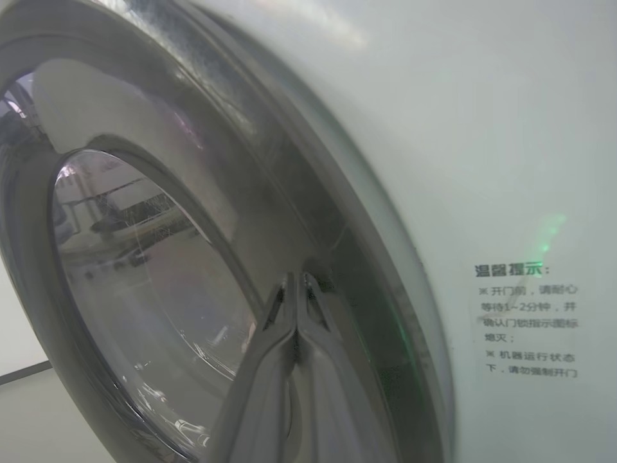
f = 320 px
**Question:** I want to know how far the point at column 542, row 78 is from the camera. [cm] Return JSON.
**Answer:** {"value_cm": 9.5}

**Question:** Camera distance of the point at column 607, row 123 in cm? Return JSON.
**Answer:** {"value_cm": 9.1}

**Question:** camera to the point at column 548, row 97 distance pls
[cm] Return JSON.
**Answer:** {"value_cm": 9.6}

**Question:** Camera distance of the point at column 608, row 121 in cm? Return JSON.
**Answer:** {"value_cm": 9.1}

**Question:** distance camera the point at column 524, row 71
[cm] Return JSON.
**Answer:** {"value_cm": 9.8}

**Question:** Straight-line distance, the point at column 548, row 97 to the point at column 542, row 78 in cm? Return JSON.
**Answer:** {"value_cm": 0.6}

